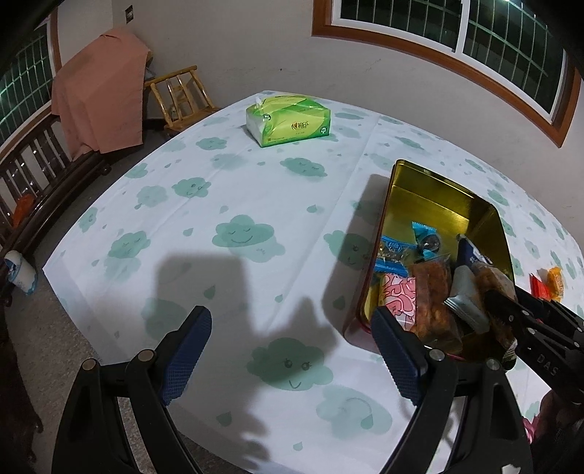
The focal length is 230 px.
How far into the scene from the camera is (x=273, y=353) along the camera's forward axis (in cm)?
17.1

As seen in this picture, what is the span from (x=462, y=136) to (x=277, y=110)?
113.0cm

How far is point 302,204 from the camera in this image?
27.2cm

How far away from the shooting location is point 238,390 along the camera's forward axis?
0.151 m

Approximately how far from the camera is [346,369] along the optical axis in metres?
0.163

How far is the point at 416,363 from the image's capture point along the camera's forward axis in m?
0.063

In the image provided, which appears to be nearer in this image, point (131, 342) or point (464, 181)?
point (131, 342)

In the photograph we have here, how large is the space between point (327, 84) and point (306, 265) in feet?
4.022

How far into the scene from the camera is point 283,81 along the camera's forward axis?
1084 millimetres

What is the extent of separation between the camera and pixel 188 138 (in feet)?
1.274

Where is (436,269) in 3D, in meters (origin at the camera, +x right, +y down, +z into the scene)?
(0.140, 0.021, 0.183)

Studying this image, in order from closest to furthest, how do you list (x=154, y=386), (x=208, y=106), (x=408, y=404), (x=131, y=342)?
(x=154, y=386)
(x=408, y=404)
(x=131, y=342)
(x=208, y=106)

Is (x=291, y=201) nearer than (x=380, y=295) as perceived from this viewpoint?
No

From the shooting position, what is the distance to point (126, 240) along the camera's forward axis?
235 millimetres

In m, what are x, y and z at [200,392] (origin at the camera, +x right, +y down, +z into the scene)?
(-0.075, 0.120, 0.146)

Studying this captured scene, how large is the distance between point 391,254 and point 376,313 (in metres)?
0.120

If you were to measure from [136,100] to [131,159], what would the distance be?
535 millimetres

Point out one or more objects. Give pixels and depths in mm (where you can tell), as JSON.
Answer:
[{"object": "bamboo chair", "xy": [180, 98], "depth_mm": 1216}, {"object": "green tissue pack", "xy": [288, 119], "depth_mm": 334}, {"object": "dark bench", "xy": [40, 175]}, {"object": "pastry bag", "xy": [492, 280]}, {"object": "tin", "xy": [430, 190], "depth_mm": 269}]
